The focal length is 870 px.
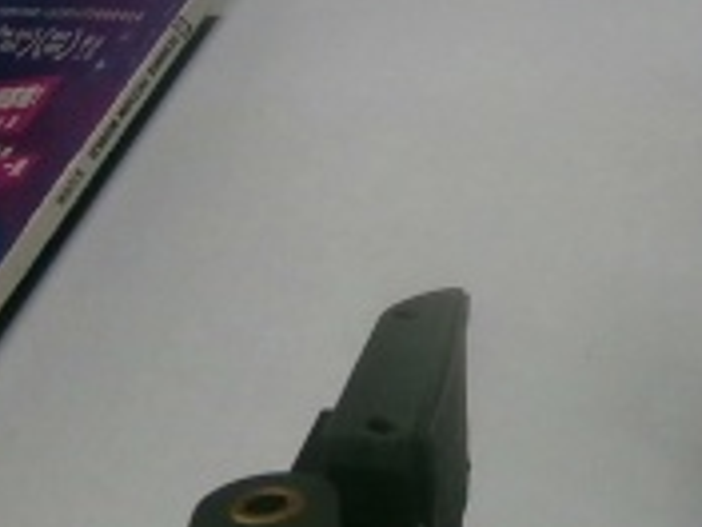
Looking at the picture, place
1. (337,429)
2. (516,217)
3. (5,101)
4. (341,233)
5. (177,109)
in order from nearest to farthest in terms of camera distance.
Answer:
1. (337,429)
2. (516,217)
3. (341,233)
4. (177,109)
5. (5,101)

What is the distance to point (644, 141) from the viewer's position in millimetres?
168

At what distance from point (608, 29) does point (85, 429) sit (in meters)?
0.16

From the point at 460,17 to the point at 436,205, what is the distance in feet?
0.19

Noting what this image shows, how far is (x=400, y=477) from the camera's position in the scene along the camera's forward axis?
2.82 inches

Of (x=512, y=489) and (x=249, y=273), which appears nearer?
(x=512, y=489)

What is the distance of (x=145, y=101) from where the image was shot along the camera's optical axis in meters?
0.30

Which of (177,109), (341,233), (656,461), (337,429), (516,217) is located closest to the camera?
(337,429)

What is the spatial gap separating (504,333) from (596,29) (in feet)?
0.25

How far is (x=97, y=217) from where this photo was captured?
0.917ft

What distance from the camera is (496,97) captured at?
0.20 metres

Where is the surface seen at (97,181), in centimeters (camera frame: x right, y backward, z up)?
(-7.6, -29.1, 2.5)

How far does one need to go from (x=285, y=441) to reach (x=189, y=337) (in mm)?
49

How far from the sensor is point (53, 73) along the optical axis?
32.0 centimetres

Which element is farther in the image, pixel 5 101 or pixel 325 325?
pixel 5 101

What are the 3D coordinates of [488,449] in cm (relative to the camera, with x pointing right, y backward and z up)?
(2.5, -15.4, -3.4)

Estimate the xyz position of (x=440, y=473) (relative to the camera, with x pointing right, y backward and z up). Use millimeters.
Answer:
(8, -77, -19)

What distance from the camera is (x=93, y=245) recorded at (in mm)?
272

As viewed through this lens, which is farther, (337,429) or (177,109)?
(177,109)

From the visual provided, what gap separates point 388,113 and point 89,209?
0.11 metres

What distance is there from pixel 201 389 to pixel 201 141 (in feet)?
0.28

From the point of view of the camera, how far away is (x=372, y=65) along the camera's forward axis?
0.773 ft

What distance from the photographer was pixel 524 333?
162 millimetres
